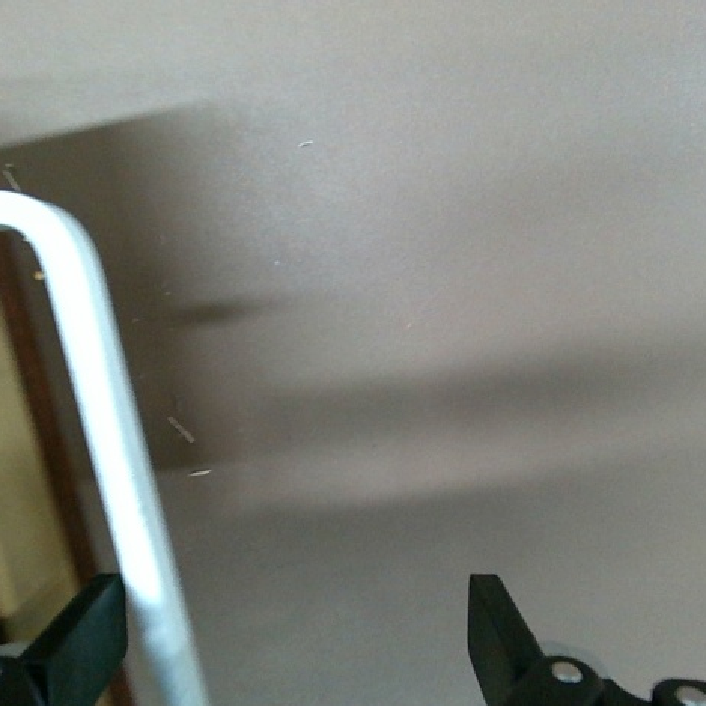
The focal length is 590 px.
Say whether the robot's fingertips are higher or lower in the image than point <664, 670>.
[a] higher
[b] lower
a
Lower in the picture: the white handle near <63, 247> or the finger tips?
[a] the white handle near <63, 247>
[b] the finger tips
b
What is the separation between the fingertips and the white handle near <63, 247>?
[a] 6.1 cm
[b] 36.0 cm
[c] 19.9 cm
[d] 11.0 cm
d
